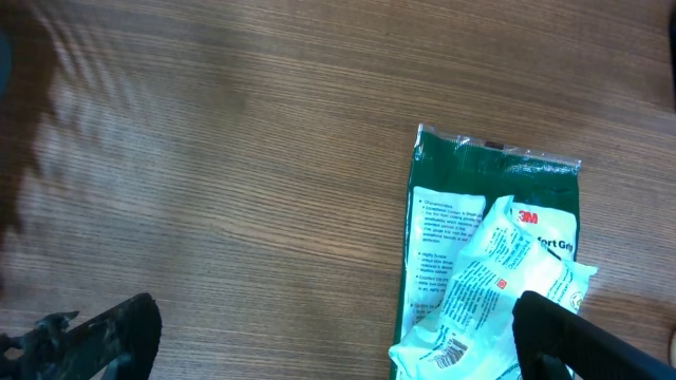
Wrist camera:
> Going 0.2 metres along the direction the fingers point: short of the green packet still? Answer yes or no.
no
